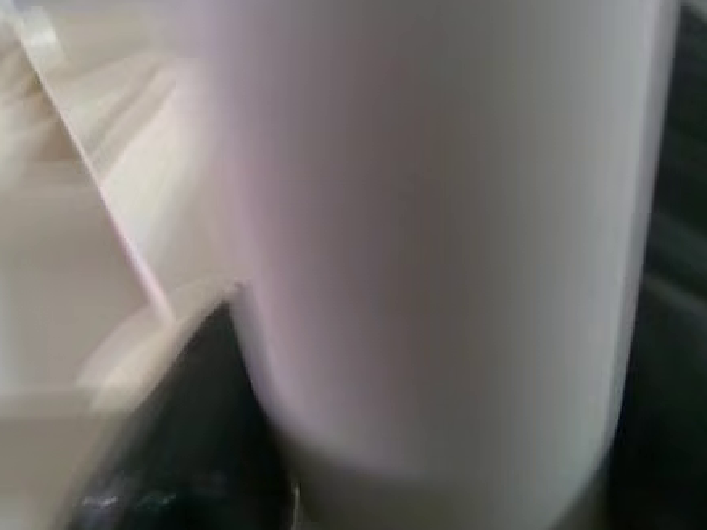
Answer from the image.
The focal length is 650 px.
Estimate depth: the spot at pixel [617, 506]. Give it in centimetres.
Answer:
It's roughly 6.4 cm from the lens.
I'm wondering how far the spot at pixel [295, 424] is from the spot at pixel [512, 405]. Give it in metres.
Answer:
The distance is about 0.020 m.
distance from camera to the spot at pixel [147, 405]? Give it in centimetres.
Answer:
That's 6.3 cm.
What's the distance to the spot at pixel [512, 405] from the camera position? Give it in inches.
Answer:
Depth: 2.2 in.
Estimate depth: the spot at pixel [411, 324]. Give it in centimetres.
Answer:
It's 5.3 cm away.
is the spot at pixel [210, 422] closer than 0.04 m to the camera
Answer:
No
